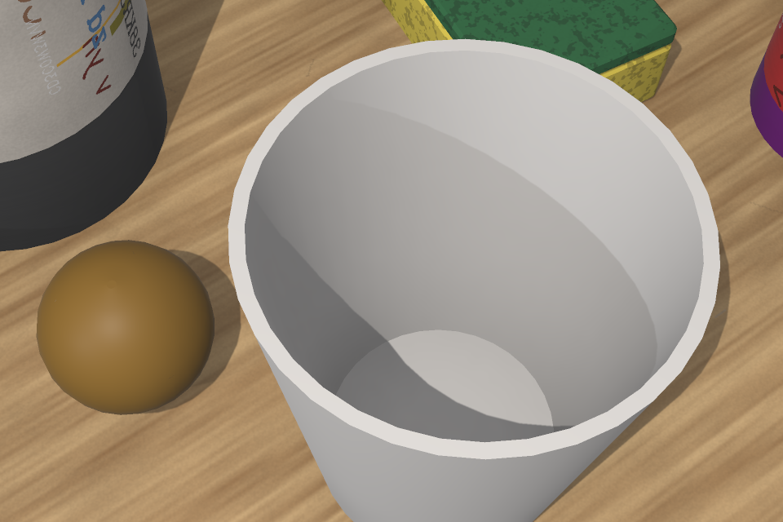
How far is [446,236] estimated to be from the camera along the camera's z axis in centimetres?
28.8

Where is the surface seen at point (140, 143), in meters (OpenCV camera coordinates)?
(-0.069, -0.032, 0.333)

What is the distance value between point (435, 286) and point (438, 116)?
6.0cm

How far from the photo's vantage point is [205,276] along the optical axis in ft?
1.080

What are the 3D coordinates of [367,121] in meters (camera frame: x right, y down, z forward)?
(-0.005, -0.029, 0.250)

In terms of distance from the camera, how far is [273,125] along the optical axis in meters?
0.231

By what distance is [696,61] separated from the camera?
0.372 m

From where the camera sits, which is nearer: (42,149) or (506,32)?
(42,149)

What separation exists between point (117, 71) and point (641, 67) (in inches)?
5.76

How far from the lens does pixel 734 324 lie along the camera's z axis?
326 mm

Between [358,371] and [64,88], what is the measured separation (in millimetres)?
101

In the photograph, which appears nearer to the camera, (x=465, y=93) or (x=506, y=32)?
(x=465, y=93)

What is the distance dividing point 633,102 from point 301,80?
0.150m

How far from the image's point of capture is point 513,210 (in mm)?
276

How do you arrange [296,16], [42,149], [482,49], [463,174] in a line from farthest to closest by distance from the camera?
1. [296,16]
2. [42,149]
3. [463,174]
4. [482,49]

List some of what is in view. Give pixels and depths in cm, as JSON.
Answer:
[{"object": "ball", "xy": [125, 327], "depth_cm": 27.5}]

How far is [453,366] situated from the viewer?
1.026ft

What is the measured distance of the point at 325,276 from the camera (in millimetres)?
275
